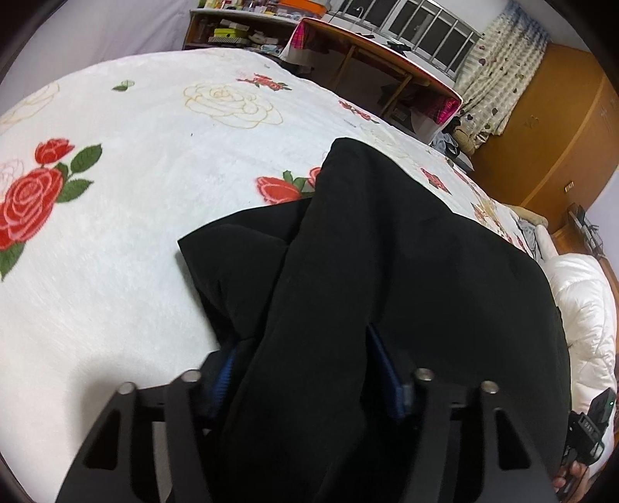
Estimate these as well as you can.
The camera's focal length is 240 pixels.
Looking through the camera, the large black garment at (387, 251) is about 14.6 centimetres away.
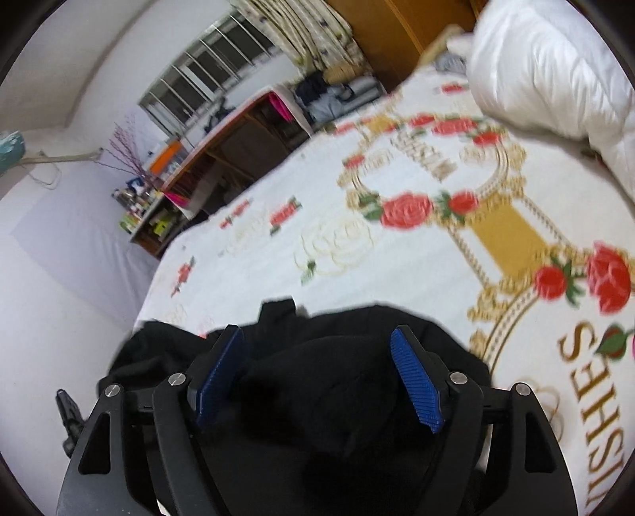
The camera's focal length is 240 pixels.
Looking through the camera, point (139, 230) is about 153.6 centimetres away.
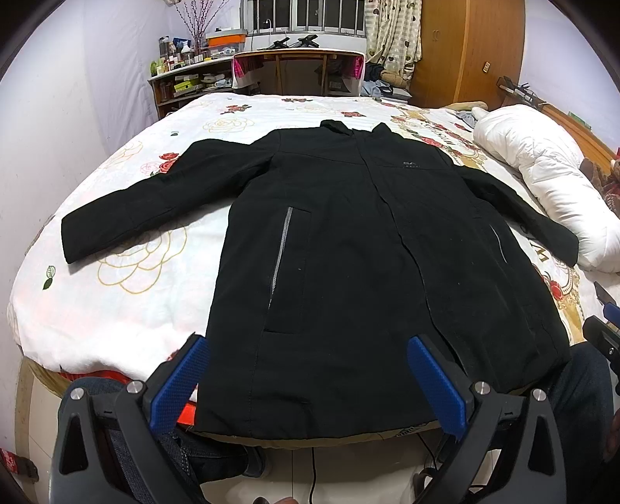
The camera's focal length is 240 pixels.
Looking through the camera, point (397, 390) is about 17.2 centimetres away.
